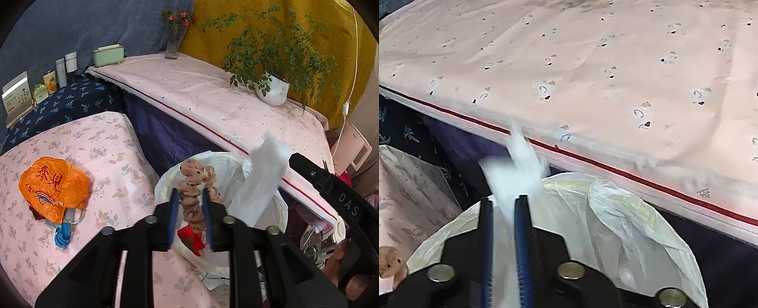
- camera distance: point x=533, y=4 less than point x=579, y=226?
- Nope.
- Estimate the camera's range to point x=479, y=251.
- It's 93 millimeters away.
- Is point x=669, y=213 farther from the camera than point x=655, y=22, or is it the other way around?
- The farther one is point x=655, y=22.
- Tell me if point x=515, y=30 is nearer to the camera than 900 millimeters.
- Yep.
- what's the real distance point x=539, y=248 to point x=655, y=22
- Somewhere around 466 millimeters.
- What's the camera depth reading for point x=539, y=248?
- Close to 95 millimeters.
